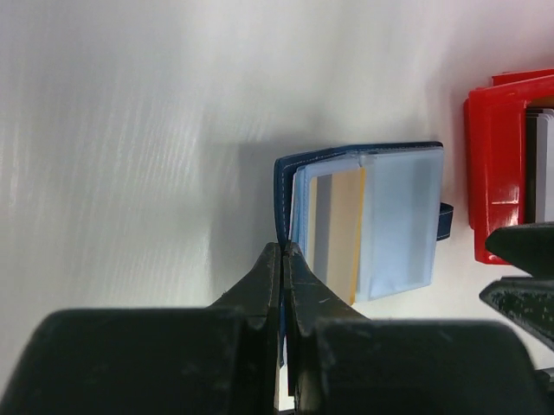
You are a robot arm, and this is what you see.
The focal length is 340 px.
Q1. The spot at pixel column 241, row 245 or the spot at pixel column 107, row 99: which one is farther away from the camera?
A1. the spot at pixel column 241, row 245

Q2. What's the straight distance from the spot at pixel column 241, row 245 over to the spot at pixel column 123, row 66, in cm?
A2. roughly 9.9 cm

Q3. How far away from the viewer does the spot at pixel column 60, row 245 sit, in cm?
A3. roughly 14.2 cm

Q4. I want to know how far the spot at pixel column 123, row 66 is from the camera. I need it in cm.
A4. roughly 13.8 cm

